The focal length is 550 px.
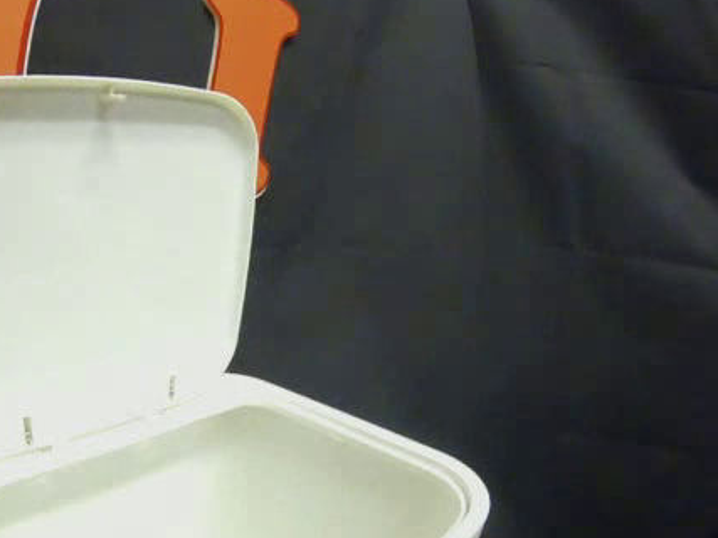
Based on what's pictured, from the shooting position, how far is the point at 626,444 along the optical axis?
697 millimetres

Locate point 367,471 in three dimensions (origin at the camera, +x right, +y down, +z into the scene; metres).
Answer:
(0.008, 0.106, 0.239)

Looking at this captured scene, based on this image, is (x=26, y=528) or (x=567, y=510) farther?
(x=567, y=510)

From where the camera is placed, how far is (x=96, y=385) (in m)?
0.244

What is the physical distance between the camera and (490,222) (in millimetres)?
820

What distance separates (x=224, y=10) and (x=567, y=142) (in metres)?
0.509

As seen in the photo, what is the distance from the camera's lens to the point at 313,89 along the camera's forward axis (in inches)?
28.17

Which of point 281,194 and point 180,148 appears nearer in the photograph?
point 180,148

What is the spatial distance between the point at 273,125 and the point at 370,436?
20.10 inches

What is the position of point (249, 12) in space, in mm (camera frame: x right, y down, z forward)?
(-99, -356, 581)

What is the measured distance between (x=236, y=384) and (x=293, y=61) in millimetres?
537

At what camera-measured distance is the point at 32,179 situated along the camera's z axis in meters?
0.204

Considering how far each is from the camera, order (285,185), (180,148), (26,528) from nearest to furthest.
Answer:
(26,528) < (180,148) < (285,185)

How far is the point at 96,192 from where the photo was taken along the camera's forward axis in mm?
232

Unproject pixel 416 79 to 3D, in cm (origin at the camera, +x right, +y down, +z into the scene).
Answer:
(11.1, -33.5, 80.7)

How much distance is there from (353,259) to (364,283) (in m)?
0.043

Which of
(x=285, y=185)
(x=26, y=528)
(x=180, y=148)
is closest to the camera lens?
(x=26, y=528)

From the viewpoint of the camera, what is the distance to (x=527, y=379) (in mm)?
771

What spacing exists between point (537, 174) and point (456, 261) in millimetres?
201

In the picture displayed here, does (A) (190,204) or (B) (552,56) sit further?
(B) (552,56)

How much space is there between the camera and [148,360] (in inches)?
10.64

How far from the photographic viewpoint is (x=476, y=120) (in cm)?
77.7

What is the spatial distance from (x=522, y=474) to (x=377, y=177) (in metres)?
0.553
